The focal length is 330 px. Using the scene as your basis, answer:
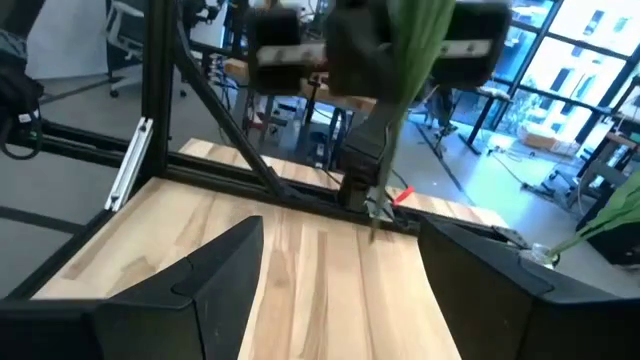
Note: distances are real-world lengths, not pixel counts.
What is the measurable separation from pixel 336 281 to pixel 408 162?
9.599 ft

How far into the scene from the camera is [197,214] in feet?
1.687

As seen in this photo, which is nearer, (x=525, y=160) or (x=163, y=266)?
(x=163, y=266)

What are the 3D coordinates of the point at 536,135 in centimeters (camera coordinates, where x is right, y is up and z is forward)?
(310.9, 58.3, 456.0)

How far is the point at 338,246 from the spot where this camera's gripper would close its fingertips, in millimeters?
440

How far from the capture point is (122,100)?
9.715 ft

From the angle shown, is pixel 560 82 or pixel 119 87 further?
pixel 560 82

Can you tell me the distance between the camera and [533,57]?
4241 millimetres

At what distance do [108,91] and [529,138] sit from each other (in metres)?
5.251

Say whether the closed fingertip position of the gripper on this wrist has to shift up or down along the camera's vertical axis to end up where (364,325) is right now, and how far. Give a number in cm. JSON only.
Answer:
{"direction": "down", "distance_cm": 17.0}

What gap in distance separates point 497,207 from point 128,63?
152.17 inches

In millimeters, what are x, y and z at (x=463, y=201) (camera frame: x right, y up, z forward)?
(1269, -216, 2811)

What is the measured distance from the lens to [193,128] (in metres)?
2.680

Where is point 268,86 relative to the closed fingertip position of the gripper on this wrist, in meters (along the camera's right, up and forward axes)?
(-0.047, 0.086, 0.133)

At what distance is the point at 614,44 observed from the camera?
13.275ft

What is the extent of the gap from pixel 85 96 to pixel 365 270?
326.5cm

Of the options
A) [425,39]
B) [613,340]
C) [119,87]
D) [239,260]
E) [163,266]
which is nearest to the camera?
[613,340]

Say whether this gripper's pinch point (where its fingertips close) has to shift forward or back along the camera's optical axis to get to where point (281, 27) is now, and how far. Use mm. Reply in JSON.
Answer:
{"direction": "forward", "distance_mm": 110}

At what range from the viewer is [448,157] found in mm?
3807

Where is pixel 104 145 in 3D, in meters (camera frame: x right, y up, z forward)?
(-0.388, 0.057, 0.586)

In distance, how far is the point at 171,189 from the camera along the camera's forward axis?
553 millimetres

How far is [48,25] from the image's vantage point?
267.4 cm

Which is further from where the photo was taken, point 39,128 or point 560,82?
point 560,82

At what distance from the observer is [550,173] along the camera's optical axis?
4.078 meters

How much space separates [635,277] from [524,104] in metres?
2.699

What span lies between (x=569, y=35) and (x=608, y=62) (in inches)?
23.63

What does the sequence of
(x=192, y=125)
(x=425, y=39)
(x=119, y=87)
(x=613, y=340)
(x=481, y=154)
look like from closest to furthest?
(x=613, y=340), (x=425, y=39), (x=192, y=125), (x=119, y=87), (x=481, y=154)
